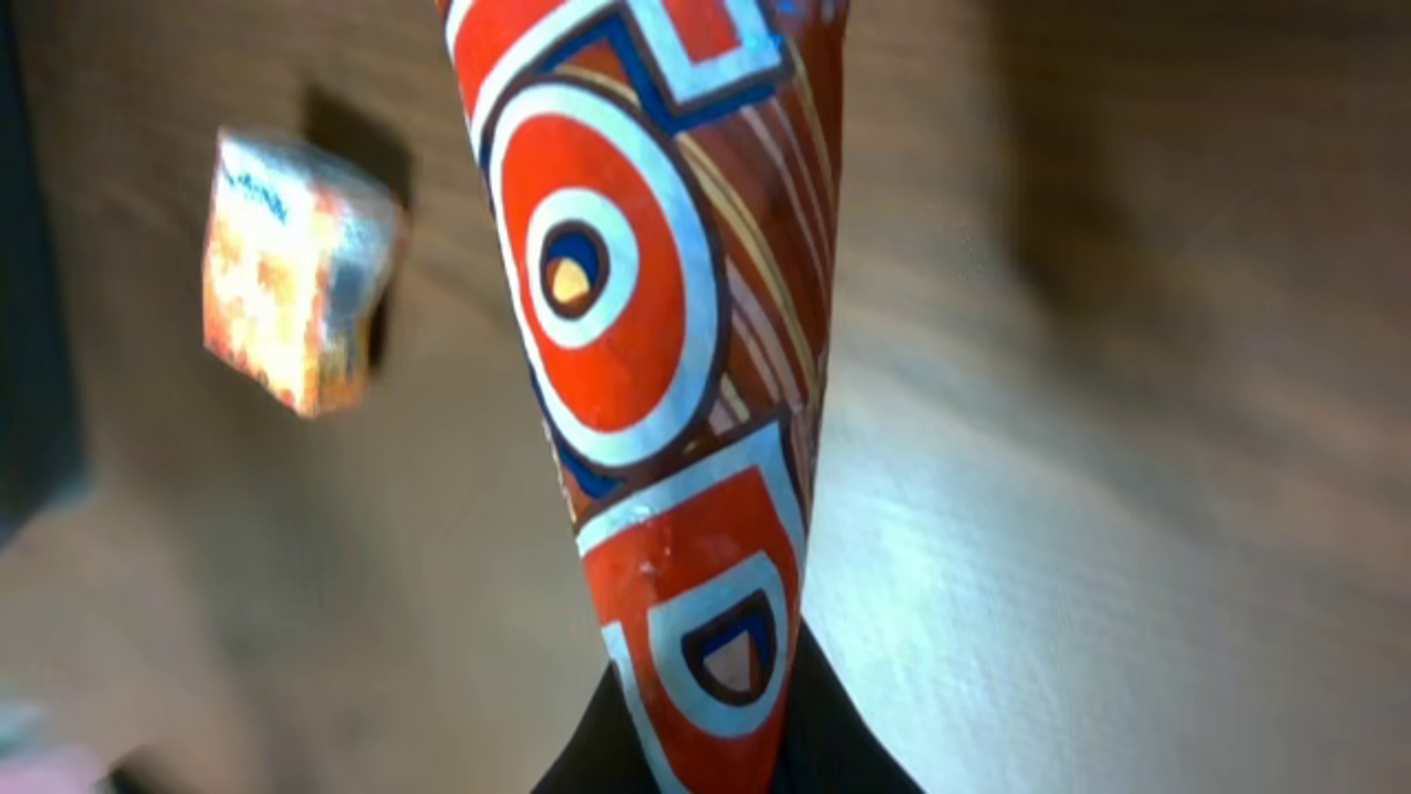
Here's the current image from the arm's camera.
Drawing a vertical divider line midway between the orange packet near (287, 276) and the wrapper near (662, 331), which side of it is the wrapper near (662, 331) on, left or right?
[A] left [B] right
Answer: [B] right
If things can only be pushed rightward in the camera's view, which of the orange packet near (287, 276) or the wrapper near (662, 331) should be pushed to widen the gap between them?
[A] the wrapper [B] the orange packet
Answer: [A] the wrapper
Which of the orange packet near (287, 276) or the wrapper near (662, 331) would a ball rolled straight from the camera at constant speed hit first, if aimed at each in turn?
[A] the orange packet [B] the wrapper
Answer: [B] the wrapper
